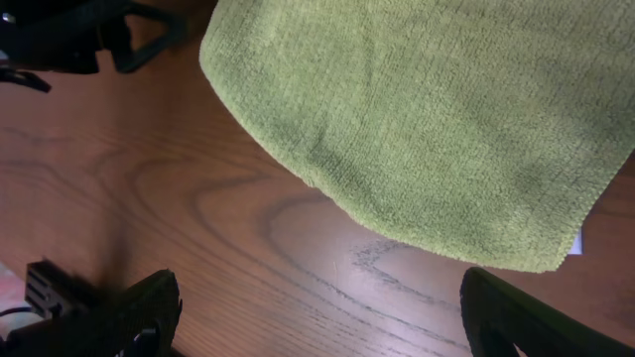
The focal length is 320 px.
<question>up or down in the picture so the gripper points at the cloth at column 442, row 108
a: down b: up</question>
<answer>b</answer>
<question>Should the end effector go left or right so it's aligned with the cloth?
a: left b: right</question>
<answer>b</answer>
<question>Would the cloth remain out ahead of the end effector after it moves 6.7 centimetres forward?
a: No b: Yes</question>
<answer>b</answer>
